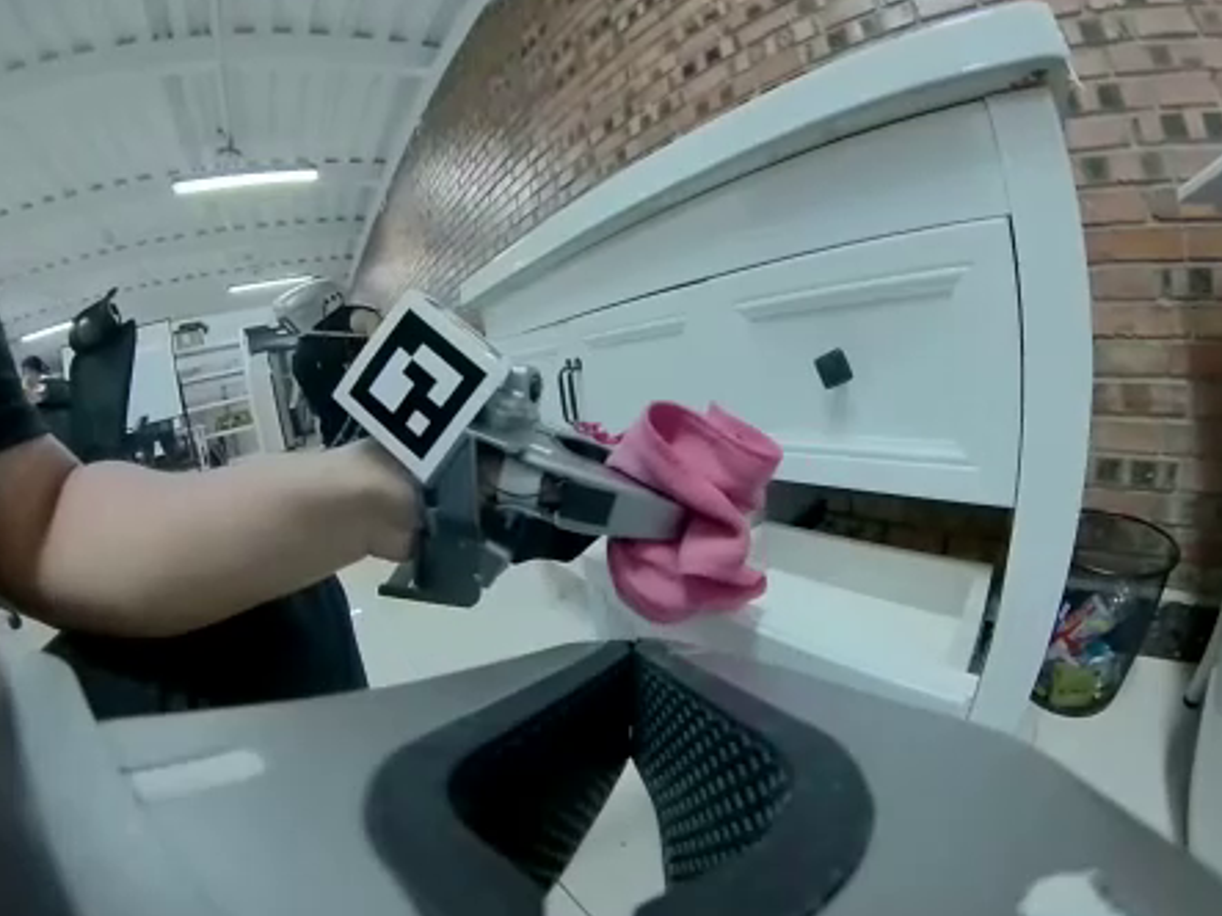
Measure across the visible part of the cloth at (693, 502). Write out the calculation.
Physical span ~ 11.4 cm
Opposite edges: (693, 409), (693, 616)
Apparent span = 616 - 409 = 207 px
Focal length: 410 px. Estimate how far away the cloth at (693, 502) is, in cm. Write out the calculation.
Depth = focal length * physical span / apparent span = 410 * 11.4 / 207 = 22.6 cm
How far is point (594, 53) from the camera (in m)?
1.031
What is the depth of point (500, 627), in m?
0.951
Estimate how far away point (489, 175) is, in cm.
161.8
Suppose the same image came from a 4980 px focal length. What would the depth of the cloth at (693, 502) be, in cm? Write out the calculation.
Depth = focal length * physical span / apparent span = 4980 * 11.4 / 207 = 274.3 cm
